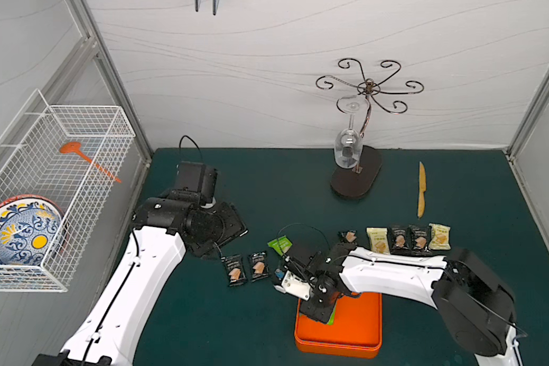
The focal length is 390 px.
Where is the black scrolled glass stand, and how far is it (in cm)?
(354, 183), 115.5 cm
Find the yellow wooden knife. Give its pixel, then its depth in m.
(422, 180), 1.165 m
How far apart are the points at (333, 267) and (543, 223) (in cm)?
78.9
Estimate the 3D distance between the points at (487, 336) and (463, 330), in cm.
3.0
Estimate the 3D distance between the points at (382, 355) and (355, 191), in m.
0.454
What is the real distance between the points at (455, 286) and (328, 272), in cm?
20.4
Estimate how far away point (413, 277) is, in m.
0.553
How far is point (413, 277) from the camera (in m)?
0.552
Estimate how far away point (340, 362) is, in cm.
82.5
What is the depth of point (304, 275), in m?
0.739
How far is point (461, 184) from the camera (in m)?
1.157
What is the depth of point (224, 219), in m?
0.718
